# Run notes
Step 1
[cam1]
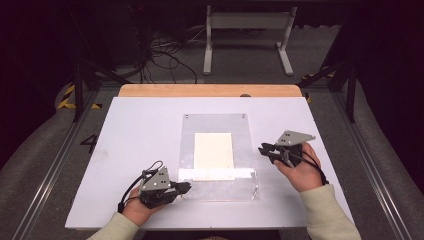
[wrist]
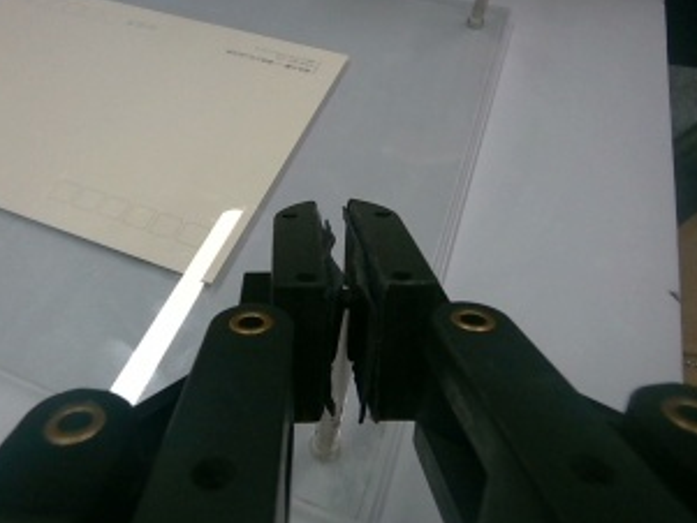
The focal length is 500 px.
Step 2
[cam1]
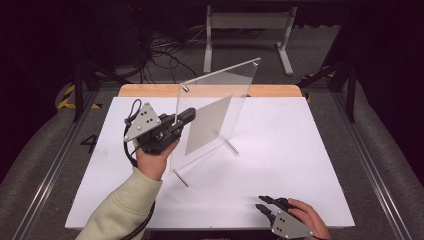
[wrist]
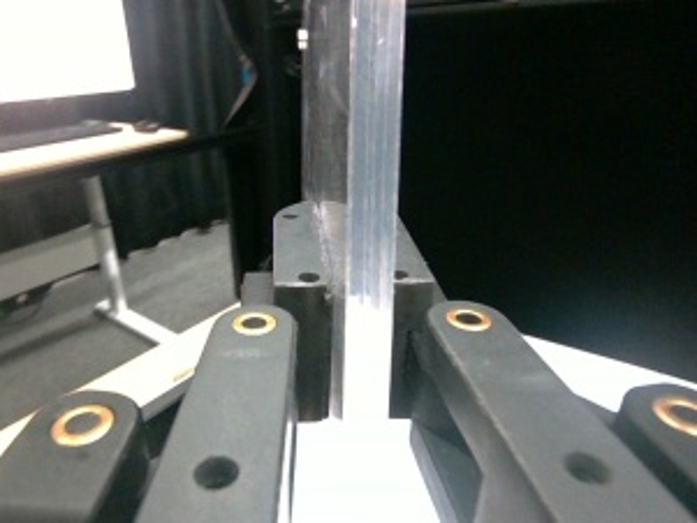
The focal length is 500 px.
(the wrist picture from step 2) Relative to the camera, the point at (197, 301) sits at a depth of one hundred ninety-nine centimetres.
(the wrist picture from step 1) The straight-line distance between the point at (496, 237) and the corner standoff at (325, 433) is nine centimetres.
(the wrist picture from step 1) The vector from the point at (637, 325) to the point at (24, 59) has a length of twenty-six centimetres.
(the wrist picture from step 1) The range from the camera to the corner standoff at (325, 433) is twelve centimetres.
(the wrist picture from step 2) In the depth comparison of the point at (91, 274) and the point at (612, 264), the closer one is the point at (612, 264).
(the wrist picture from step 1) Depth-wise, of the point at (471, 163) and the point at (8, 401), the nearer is the point at (8, 401).
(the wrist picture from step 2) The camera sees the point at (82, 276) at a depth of two hundred twenty-three centimetres.
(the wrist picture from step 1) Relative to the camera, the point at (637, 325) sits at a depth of sixteen centimetres.
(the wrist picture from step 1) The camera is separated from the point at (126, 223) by sixteen centimetres.
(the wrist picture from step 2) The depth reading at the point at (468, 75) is one hundred eighteen centimetres.
